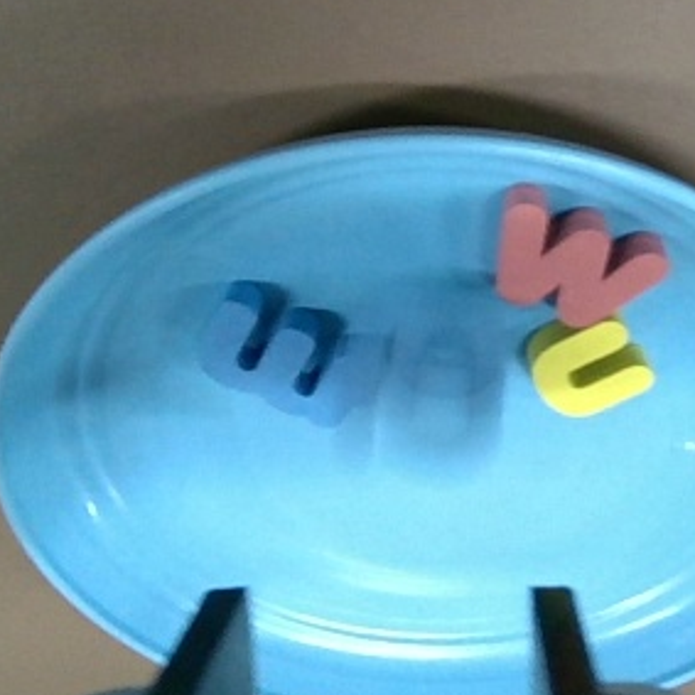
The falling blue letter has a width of 0.026 m.
